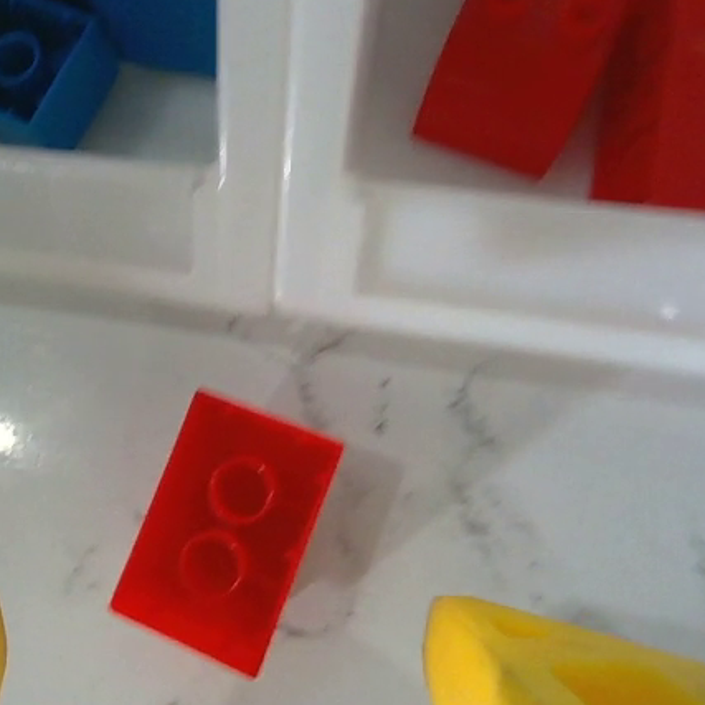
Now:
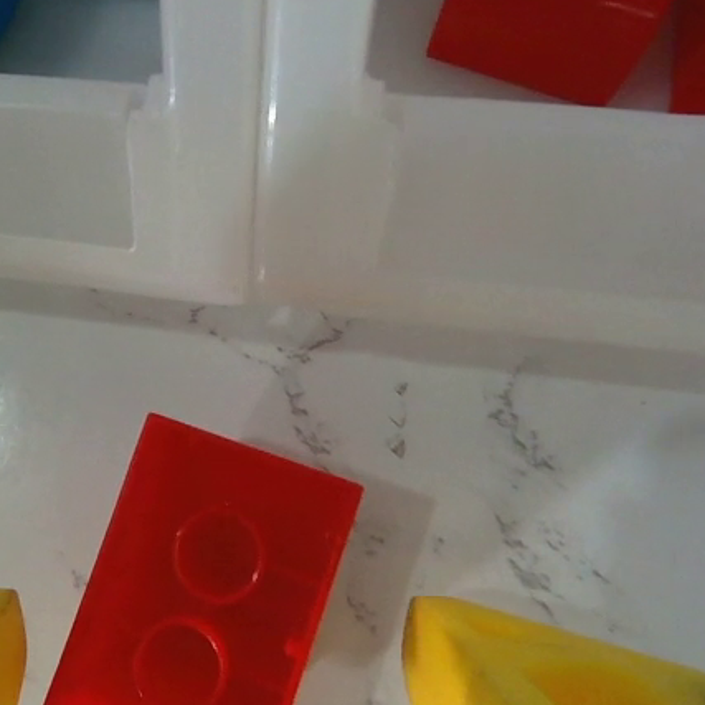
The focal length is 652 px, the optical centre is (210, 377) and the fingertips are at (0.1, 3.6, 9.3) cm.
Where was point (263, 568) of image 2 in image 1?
[272, 500]
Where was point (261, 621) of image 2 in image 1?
[268, 539]
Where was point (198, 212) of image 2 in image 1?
[237, 253]
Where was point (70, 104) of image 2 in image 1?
[154, 184]
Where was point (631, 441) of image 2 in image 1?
[558, 428]
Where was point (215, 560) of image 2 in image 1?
[238, 493]
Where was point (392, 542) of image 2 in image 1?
[372, 495]
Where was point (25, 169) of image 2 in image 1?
[118, 221]
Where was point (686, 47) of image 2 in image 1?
[602, 139]
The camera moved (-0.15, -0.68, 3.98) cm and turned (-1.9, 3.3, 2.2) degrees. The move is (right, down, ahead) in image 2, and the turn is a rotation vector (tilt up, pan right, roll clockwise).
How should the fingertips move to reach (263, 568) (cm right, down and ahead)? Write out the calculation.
In image 1: (272, 500)
Lens distortion: small
Without the rotation = (272, 500) rotated by (1.9, -3.3, -2.2) degrees = (238, 476)
Shift in y = 476 - 568 = -92 px
Pixels from centre = 476 - 377 = 99 px
Depth = (focal length × move down - pixels from centre × move ahead) / shift = (652 × (-0.68) - 99 × 3.98) / (-92) = (-443.36 - 394.02) / (-92) = -837.38 / (-92) = 9.1 cm
Right of the camera = (x - centre x) × depth / focal length = (263 - 210) × 9.1 / 652 = 0.7 cm
Down from the camera = (y - centre y) × depth / focal length = (568 - 377) × 9.1 / 652 = 2.7 cm
Offset = (right, down, depth) - fingertips = (0.7, 2.7, 9.1) - (0.1, 3.6, 9.3) = (0.6, -0.9, -0.2) cm
Would closing now pinch that exact spot? yes
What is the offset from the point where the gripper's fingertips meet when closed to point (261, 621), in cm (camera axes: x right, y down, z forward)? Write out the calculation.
In image 1: (268, 539)
Lens distortion: small
Without the rotation = (268, 539) rotated by (1.9, -3.3, -2.2) degrees = (236, 514)
Shift in y = 514 - 621 = -107 px
Pixels from centre = 514 - 377 = 137 px
Depth = (focal length × move down - pixels from centre × move ahead) / shift = (652 × (-0.68) - 137 × 3.98) / (-107) = (-443.36 - 545.26) / (-107) = -988.62 / (-107) = 9.2 cm
Right of the camera = (x - centre x) × depth / focal length = (261 - 210) × 9.2 / 652 = 0.7 cm
Down from the camera = (y - centre y) × depth / focal length = (621 - 377) × 9.2 / 652 = 3.4 cm
Offset = (right, down, depth) - fingertips = (0.7, 3.4, 9.2) - (0.1, 3.6, 9.3) = (0.6, -0.2, -0.1) cm
Would closing now pinch that exact spot? yes
